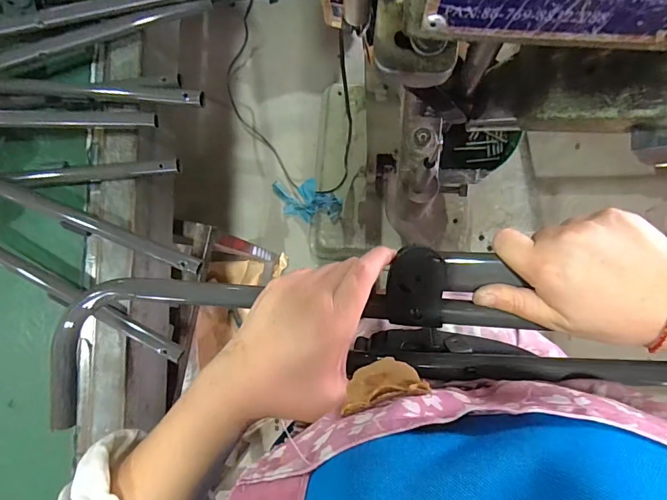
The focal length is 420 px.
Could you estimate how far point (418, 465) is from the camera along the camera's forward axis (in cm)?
16.8

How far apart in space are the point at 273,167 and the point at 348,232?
14.39 inches

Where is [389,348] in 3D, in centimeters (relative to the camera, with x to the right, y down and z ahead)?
(4.7, 8.2, 35.0)

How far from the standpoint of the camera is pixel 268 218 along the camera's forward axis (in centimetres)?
138.8

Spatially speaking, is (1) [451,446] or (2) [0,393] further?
(2) [0,393]

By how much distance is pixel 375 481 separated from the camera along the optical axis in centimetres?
16.6

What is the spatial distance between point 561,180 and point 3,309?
140.3cm

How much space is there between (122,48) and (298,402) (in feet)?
1.721

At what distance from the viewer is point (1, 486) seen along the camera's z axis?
572 mm

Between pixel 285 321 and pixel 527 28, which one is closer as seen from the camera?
pixel 527 28

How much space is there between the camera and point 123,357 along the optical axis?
50.0cm

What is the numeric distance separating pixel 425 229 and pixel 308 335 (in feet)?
3.186

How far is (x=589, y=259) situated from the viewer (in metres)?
0.255

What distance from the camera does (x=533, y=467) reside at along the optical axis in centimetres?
16.0

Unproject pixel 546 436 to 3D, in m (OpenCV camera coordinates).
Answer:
(0.085, 0.074, 0.168)

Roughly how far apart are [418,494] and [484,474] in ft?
0.087

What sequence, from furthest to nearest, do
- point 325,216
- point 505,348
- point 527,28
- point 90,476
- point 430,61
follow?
point 325,216 > point 505,348 > point 90,476 > point 430,61 > point 527,28

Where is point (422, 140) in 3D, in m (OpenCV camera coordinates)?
(0.092, -0.113, 0.435)

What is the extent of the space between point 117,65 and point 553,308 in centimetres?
57.3

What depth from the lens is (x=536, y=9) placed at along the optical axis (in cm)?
10.4

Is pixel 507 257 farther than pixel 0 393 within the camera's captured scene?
No

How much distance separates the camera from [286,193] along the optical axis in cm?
137.8

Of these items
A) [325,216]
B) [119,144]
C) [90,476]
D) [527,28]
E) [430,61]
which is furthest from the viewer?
[325,216]
